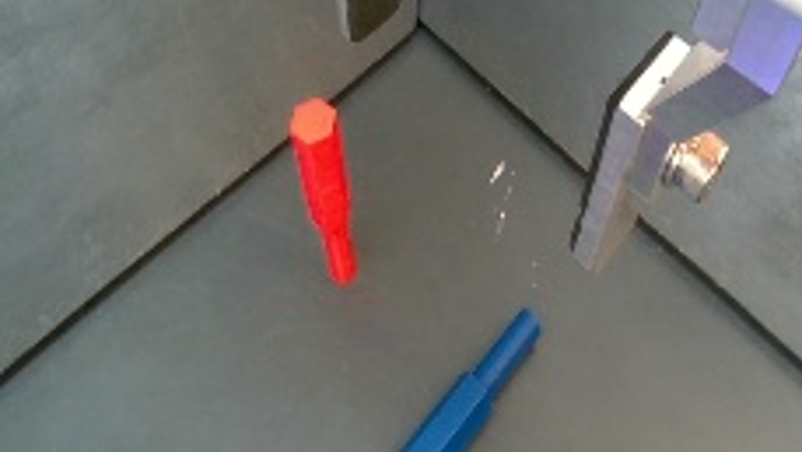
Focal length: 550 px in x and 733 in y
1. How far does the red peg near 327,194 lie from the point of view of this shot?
Its depth is about 11.0 inches.
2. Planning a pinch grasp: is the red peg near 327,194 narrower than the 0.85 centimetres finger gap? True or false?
false
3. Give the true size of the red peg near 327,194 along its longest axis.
I'd put the red peg near 327,194 at 3.9 inches.
